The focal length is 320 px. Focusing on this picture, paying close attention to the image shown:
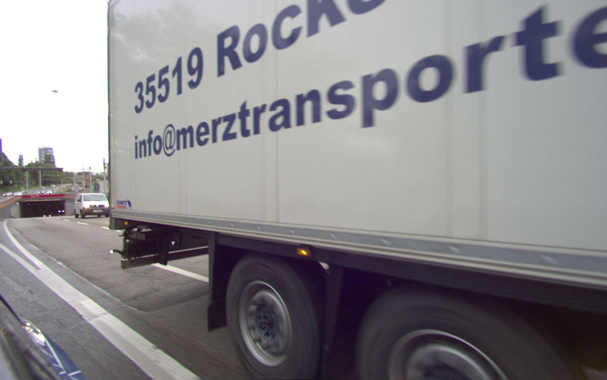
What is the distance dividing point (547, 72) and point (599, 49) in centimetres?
15

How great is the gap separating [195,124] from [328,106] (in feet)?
4.29

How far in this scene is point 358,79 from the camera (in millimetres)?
1570

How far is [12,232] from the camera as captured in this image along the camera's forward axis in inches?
539

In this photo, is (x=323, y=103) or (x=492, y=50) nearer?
(x=492, y=50)

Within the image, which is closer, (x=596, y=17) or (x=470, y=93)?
(x=596, y=17)

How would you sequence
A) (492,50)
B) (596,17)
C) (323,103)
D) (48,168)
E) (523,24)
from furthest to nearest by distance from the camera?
1. (48,168)
2. (323,103)
3. (492,50)
4. (523,24)
5. (596,17)

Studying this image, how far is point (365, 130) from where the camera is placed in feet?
4.90

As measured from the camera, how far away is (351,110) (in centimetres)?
168

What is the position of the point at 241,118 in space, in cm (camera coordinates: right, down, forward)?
(-39, -46, 214)

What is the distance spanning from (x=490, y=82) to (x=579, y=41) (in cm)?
28

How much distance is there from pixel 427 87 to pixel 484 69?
215 mm

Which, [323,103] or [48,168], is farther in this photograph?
[48,168]

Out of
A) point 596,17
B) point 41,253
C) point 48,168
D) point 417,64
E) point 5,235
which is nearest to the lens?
point 596,17

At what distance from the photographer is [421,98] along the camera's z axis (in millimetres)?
1326

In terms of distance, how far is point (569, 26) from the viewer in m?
1.09

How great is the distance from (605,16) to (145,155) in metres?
3.66

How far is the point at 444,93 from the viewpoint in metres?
1.29

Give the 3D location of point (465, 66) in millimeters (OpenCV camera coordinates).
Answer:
(681, -486, 1285)

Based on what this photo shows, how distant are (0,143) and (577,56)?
50229 mm

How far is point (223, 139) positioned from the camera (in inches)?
101

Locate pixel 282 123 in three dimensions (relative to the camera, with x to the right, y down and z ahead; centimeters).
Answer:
(-11, -43, 213)

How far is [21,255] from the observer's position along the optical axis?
7688 millimetres
